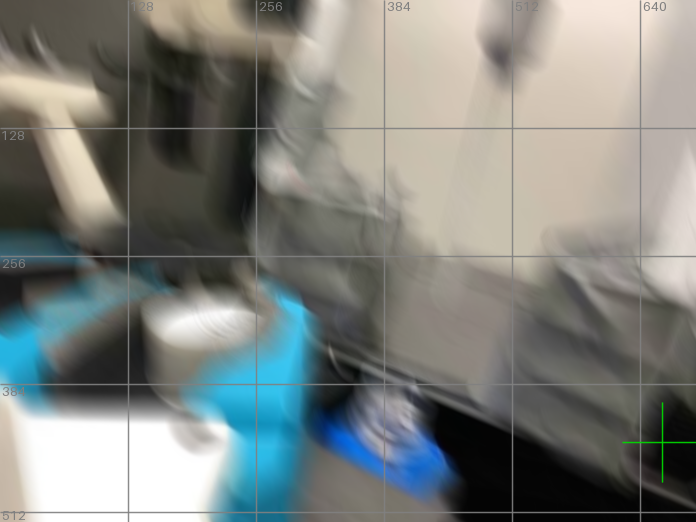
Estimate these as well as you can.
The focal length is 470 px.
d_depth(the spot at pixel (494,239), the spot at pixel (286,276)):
41 centimeters
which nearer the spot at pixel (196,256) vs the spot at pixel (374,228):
The spot at pixel (374,228)
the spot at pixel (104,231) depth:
47 centimeters
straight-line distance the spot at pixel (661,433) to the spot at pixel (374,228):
24 centimeters
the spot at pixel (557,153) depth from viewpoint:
75 centimeters
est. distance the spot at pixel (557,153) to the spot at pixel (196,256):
58 centimeters
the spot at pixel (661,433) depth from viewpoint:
33 centimeters
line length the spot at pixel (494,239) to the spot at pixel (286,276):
51 centimeters
